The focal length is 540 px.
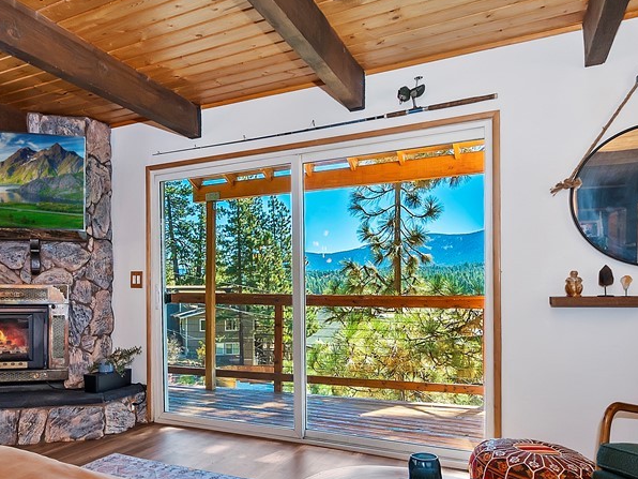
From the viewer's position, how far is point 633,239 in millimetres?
3321

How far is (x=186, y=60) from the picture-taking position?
3.51 metres

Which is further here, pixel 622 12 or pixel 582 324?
pixel 582 324

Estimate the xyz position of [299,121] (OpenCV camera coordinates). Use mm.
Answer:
(-175, -878, 4140)

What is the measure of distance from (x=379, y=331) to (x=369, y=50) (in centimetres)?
210

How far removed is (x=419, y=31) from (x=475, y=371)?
2.56 m

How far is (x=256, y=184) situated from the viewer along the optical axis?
4332 mm

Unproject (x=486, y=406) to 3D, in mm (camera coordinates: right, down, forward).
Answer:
(1013, 1051, 3559)

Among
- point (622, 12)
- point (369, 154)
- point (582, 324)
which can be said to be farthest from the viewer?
point (369, 154)

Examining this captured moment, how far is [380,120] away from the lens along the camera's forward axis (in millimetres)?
3891

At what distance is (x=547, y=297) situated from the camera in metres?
3.46

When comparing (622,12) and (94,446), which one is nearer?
(622,12)

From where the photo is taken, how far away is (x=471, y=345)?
14.5 feet

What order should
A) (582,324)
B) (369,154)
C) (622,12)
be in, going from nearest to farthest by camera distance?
(622,12)
(582,324)
(369,154)

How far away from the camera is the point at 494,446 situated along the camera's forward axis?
2.67 metres

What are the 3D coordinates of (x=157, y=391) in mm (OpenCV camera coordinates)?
(-1394, 1315, 4426)

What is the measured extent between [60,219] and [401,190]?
9.01 ft

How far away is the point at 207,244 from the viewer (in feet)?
14.6

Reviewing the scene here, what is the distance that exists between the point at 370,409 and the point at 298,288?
1.18 m

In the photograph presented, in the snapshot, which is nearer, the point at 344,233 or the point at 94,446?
the point at 94,446

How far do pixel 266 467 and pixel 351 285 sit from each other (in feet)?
5.20

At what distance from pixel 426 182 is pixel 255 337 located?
1843 mm

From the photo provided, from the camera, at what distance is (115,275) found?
4.62 metres
